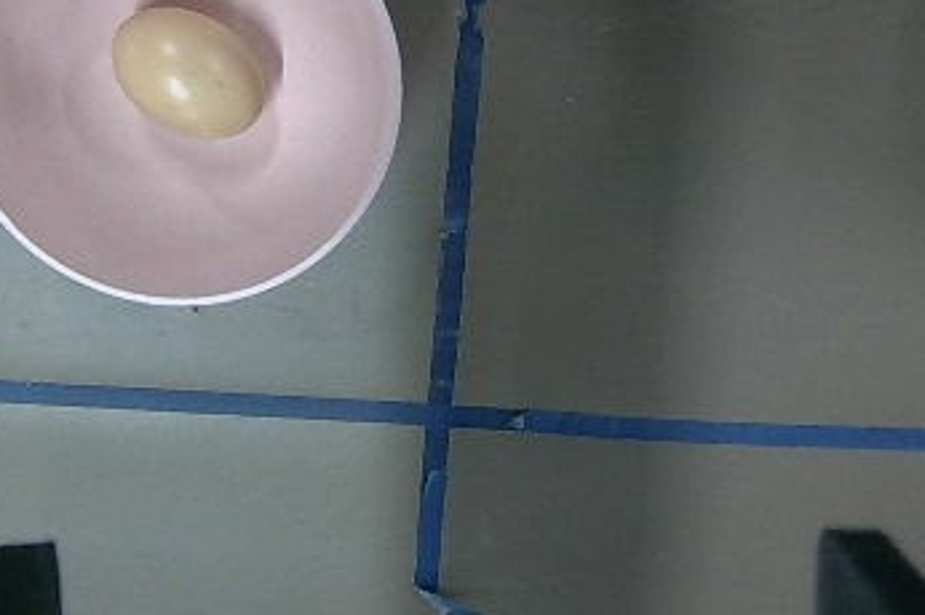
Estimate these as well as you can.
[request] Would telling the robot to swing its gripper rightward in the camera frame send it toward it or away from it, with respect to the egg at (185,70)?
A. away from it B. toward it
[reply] A
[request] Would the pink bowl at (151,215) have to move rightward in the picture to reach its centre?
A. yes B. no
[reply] A
